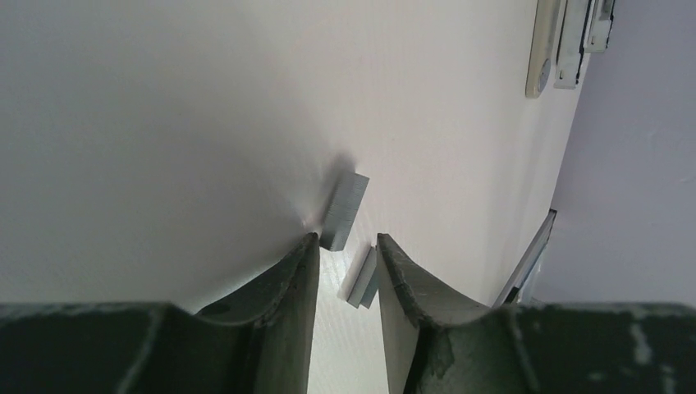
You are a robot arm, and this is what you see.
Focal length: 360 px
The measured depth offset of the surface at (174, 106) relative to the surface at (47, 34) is 2.3 centimetres.
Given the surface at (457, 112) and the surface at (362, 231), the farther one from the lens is the surface at (457, 112).
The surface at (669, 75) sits 49.4 centimetres from the camera.
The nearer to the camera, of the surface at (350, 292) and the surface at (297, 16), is the surface at (297, 16).
